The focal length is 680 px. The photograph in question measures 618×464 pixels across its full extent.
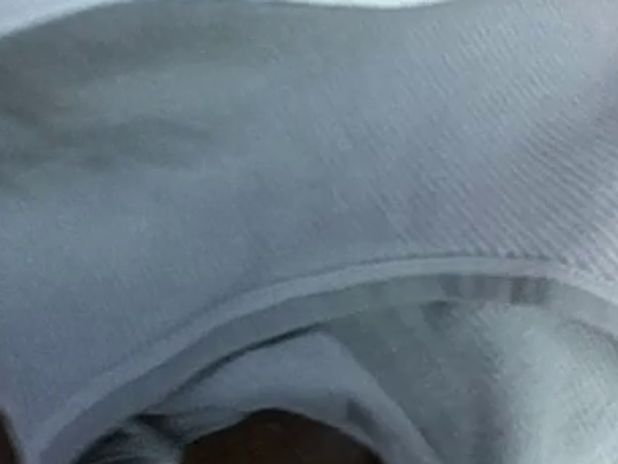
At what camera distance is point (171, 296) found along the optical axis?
12.1 centimetres

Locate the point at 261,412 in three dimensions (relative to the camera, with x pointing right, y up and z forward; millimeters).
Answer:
(-9, -33, 123)

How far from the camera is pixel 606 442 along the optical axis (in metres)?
0.132

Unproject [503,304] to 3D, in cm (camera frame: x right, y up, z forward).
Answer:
(3.7, -1.4, 12.6)

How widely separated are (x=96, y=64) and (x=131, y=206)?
2.7cm

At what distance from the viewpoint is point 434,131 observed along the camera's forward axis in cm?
12.7

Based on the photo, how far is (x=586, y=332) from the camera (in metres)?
0.130

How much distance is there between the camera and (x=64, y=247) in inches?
4.66

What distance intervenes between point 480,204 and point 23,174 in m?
0.085

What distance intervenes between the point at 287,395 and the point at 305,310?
0.053 feet

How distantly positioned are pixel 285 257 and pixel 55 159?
0.046m

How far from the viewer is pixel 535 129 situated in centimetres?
12.9

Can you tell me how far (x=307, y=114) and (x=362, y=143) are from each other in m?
0.011

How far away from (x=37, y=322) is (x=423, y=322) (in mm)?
72

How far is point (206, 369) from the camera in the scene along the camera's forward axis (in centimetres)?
12.2

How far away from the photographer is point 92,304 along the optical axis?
0.119 m

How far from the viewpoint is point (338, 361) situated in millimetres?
125

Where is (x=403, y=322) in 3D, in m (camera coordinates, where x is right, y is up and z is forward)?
(0.017, -0.017, 0.126)
